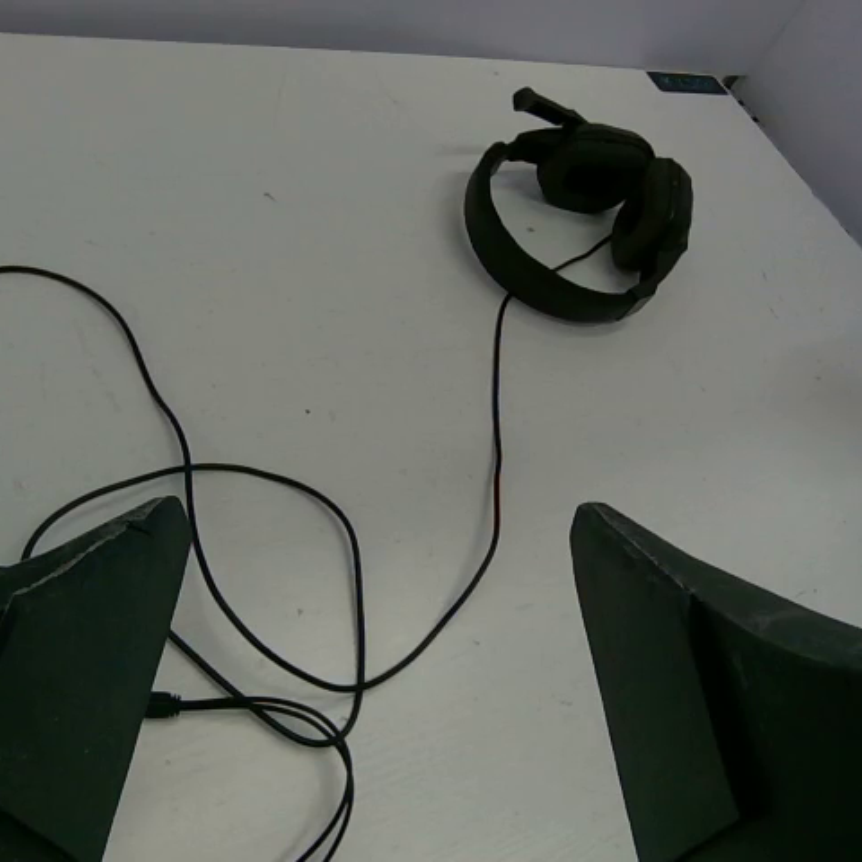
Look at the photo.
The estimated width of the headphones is 16.2cm.
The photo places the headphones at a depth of 54.5cm.
